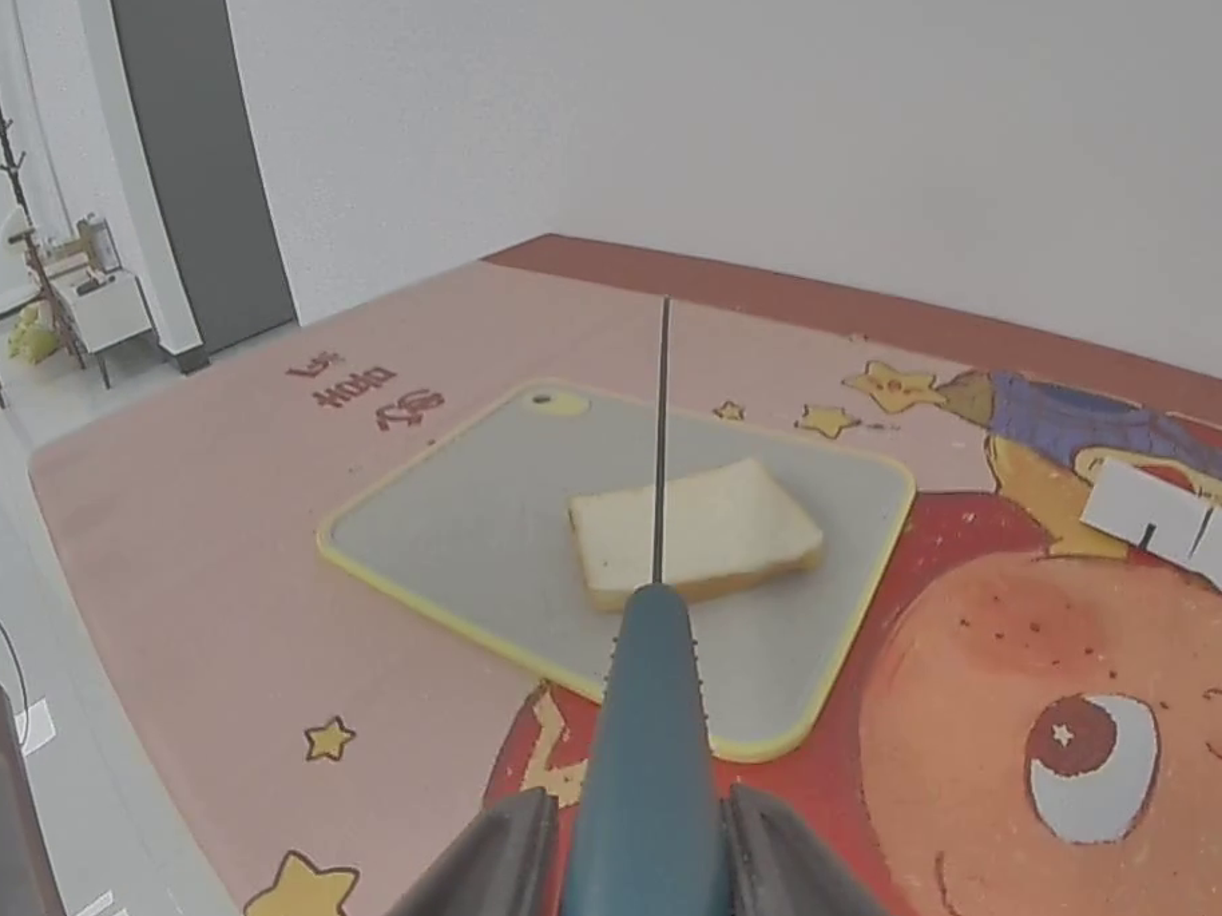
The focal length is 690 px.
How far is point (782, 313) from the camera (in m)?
0.54
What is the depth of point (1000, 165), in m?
0.46
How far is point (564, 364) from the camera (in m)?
0.49
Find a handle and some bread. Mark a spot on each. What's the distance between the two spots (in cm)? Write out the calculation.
Handle: pixel (641, 782), depth ~ 8.2 cm
Bread: pixel (693, 526), depth ~ 30.5 cm
Gap across the image ~ 2.3 cm
Depth gap = 30.5 - 8.2 = 22.3 cm
Straight-line distance = sqrt(gap across the image**2 + depth gap**2) = sqrt(2.3**2 + 22.3**2) = 22.4 cm
